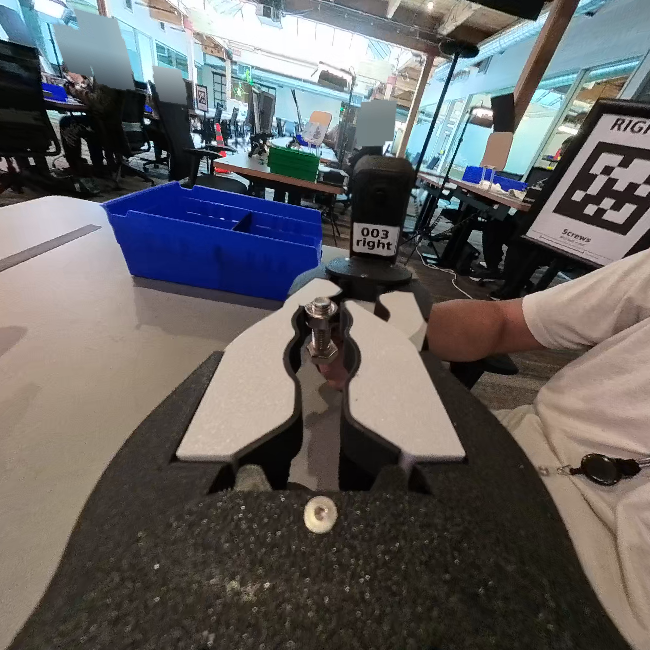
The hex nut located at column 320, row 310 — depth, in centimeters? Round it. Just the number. 13
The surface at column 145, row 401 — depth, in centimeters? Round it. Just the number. 25
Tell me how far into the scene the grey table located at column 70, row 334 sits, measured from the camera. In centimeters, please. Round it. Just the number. 30
